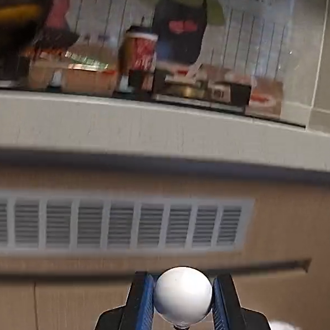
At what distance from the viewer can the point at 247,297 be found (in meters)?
0.502

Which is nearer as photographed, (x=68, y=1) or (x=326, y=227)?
(x=326, y=227)

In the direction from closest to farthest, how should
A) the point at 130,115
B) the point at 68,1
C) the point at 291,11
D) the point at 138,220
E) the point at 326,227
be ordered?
the point at 130,115, the point at 138,220, the point at 326,227, the point at 68,1, the point at 291,11

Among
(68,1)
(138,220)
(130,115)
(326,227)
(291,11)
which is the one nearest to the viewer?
(130,115)

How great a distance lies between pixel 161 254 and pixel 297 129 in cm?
24.1

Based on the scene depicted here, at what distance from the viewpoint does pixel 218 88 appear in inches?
26.55

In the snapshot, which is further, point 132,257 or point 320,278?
point 320,278

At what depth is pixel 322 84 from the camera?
108.7 centimetres

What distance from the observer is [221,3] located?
93.9 centimetres

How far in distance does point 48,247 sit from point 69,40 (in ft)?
2.108

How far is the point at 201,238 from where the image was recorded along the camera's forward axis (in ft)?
1.458

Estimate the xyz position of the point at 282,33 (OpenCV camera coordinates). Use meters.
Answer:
(0.383, -0.444, 1.024)

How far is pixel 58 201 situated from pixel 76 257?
0.245ft

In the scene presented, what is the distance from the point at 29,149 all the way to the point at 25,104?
46 mm

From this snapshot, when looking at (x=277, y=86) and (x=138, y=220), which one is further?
(x=277, y=86)

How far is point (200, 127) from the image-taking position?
0.376 m

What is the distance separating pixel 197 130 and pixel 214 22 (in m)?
0.700

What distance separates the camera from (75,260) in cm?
39.5

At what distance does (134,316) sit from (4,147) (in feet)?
0.907

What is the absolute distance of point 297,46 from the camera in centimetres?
105.4

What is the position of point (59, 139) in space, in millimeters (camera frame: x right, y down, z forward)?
(-106, -26, 332)

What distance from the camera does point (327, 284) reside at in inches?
22.25

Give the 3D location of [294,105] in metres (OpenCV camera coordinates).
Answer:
(0.444, -0.213, 1.104)
